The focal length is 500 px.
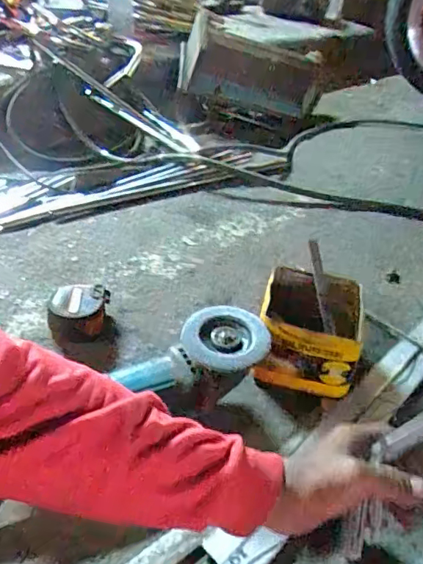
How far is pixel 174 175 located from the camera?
994mm

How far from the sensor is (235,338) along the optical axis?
20.58 inches

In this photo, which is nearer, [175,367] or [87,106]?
[175,367]

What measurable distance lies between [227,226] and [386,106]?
96.3cm

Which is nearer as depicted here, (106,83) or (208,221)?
(208,221)

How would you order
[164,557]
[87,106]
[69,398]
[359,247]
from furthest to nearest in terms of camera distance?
[87,106] → [359,247] → [164,557] → [69,398]

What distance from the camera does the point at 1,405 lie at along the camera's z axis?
313 millimetres

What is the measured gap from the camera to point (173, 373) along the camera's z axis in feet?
1.695

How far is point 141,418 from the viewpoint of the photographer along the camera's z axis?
35.2cm

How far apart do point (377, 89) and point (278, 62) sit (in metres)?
0.454

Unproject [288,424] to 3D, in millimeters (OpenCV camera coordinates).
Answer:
(86, 158, 554)

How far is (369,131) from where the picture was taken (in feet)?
4.168

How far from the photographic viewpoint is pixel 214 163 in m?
0.989

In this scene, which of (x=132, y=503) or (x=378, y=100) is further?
(x=378, y=100)

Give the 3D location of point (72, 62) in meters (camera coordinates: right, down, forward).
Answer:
(-0.320, -0.504, 1.149)

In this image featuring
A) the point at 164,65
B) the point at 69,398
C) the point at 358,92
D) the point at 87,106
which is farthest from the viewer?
the point at 358,92

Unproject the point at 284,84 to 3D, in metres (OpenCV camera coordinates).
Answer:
(0.191, -0.518, 1.304)

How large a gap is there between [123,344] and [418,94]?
4.175ft

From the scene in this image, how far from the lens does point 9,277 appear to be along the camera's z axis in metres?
0.719

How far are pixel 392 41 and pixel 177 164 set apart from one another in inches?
30.67

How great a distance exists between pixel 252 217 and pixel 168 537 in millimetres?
572

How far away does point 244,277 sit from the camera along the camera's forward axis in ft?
2.422

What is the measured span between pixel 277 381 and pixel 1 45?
1081mm
